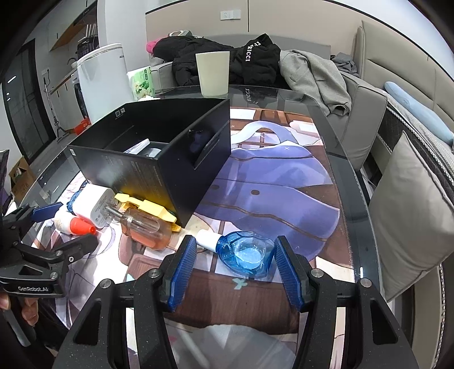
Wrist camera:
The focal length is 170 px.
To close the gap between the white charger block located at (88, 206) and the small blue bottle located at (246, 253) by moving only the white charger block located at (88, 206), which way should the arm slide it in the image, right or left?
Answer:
Right
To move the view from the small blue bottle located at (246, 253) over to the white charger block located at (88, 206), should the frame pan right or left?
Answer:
Left
